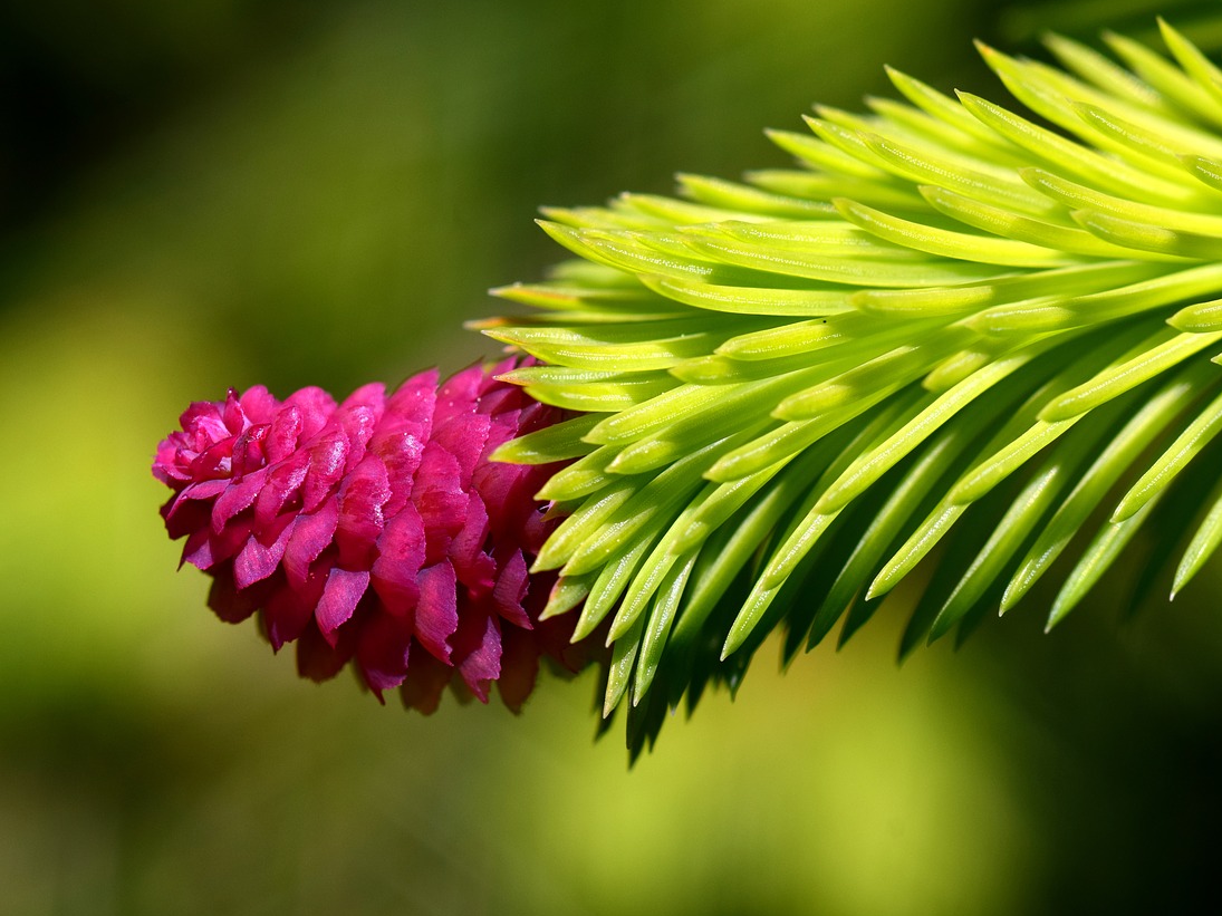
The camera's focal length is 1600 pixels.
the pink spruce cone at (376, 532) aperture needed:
0.014m
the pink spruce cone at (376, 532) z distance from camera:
0.068m
